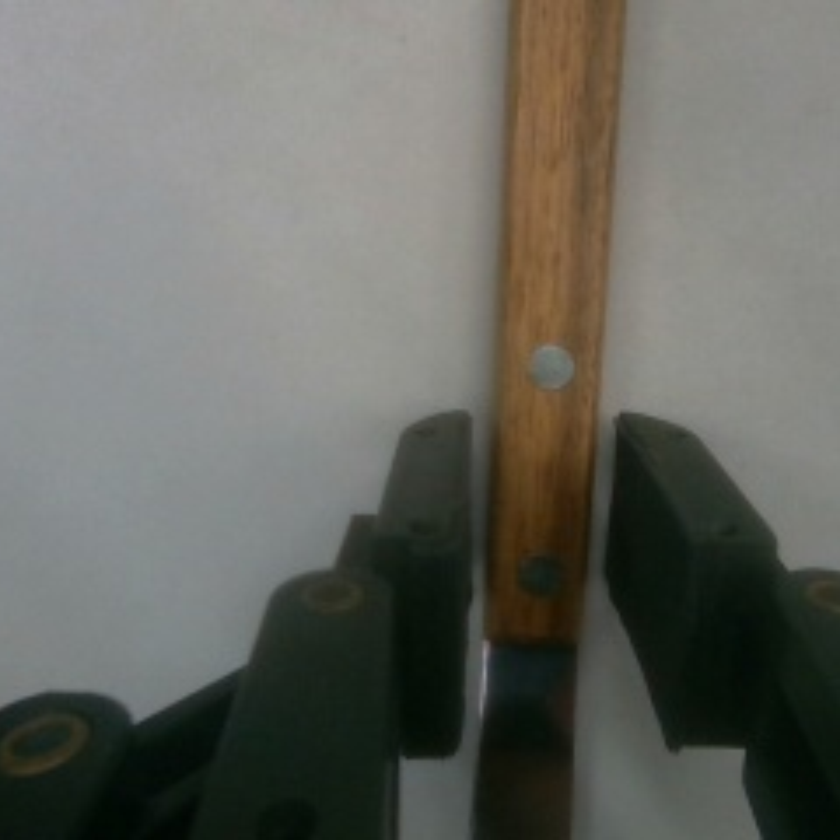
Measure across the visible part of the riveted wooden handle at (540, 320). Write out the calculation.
True size ≈ 1.3 cm
Edges: (502, 318), (600, 324)
Apparent size = sqrt((600 - 502)^2 + (324 - 318)^2) = 98 px
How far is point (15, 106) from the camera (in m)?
0.11
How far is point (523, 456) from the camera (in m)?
0.09
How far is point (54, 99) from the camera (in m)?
0.11
